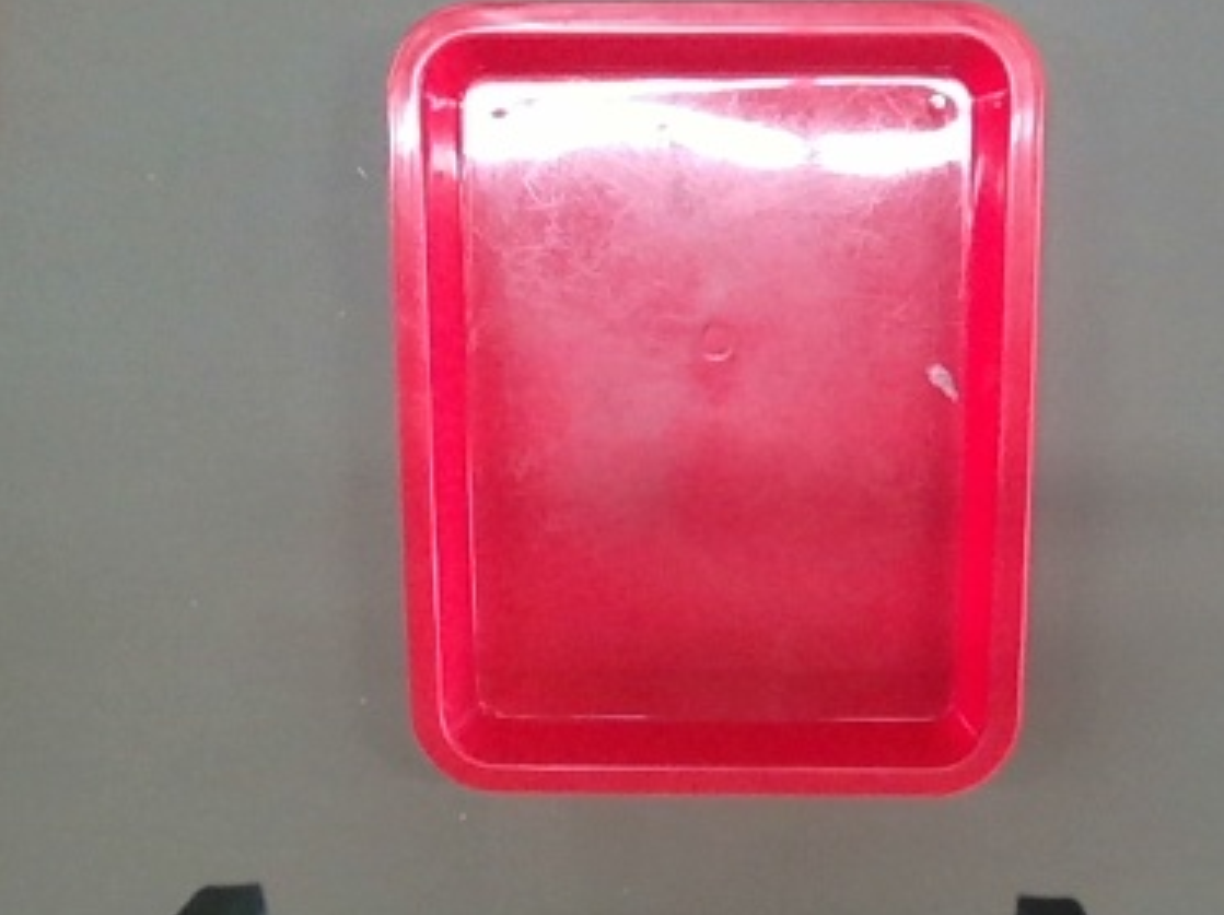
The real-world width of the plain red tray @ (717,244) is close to 26.2 cm.
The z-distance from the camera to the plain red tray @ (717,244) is 54.6 cm.
